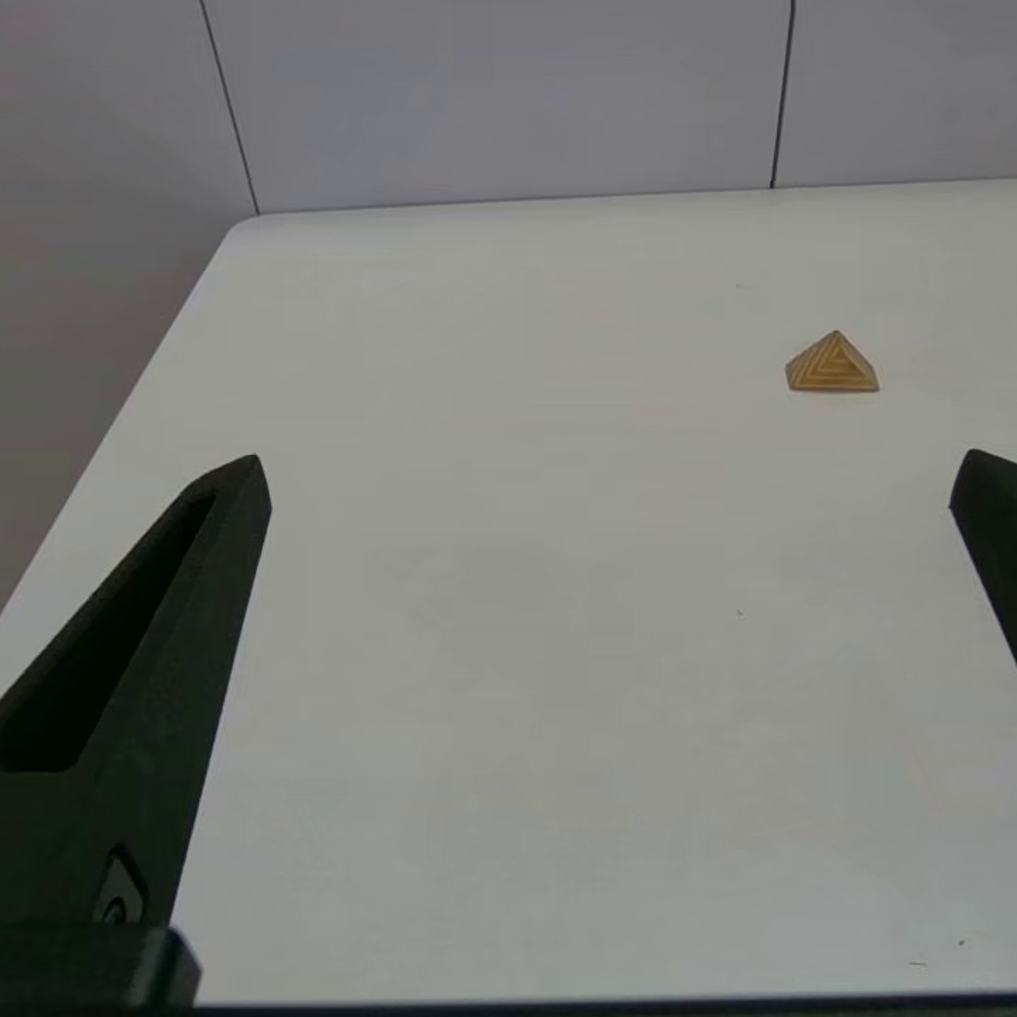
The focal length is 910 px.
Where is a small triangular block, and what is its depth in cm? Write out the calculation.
Pixel: (829, 369)
Opposite edges: (790, 361), (867, 361)
Size in pixels = 867 − 790 = 77 px
Physical size ≈ 4.1 cm
Distance from the camera = focal length × physical size ÷ size in pixels = 910 × 4.1 ÷ 77 = 48.5 cm
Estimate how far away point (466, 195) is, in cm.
70.0
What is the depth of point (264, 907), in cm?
29.3
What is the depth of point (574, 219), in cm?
67.1
